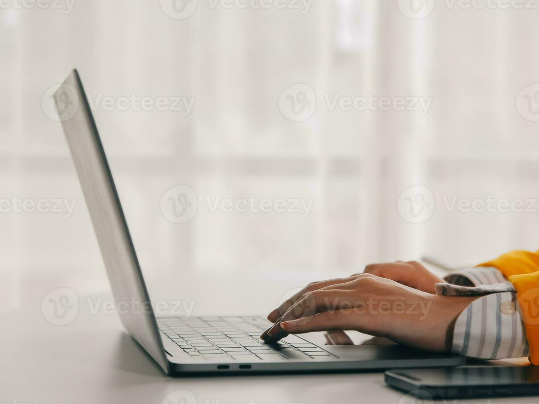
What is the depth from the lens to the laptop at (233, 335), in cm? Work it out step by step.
Opposite edges: (68, 75), (461, 364)
Actual span across the view ≈ 35.0 cm
Span in pixels = √((461 - 68)² + (364 - 75)²) = 488 px
Focal length ≈ 1480 px
Depth = focal length · actual span / span in pixels = 1480 · 35.0 / 488 = 106.1 cm
